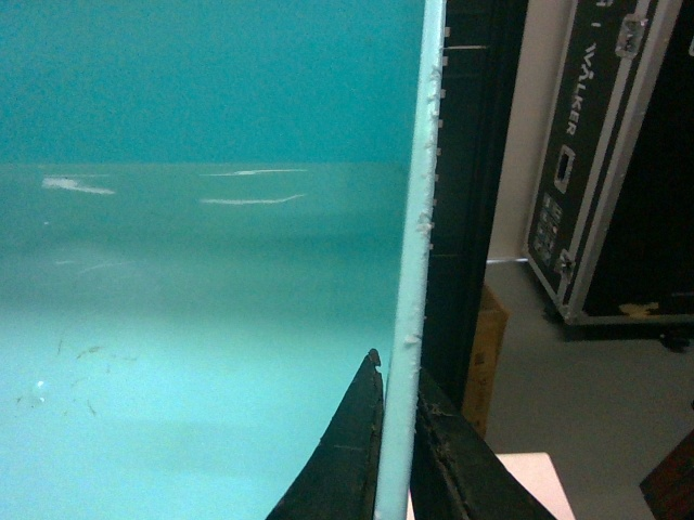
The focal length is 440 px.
Query: Which one is more in the foreground, the black flight case at (606, 164) or the cardboard box at (483, 358)?
Result: the cardboard box
Query: is pixel (501, 308) behind pixel (185, 502) depth-wise
Return a boolean.
Result: true
Query: I'd like the distance from the camera to pixel (627, 31).
Result: approximately 112 cm
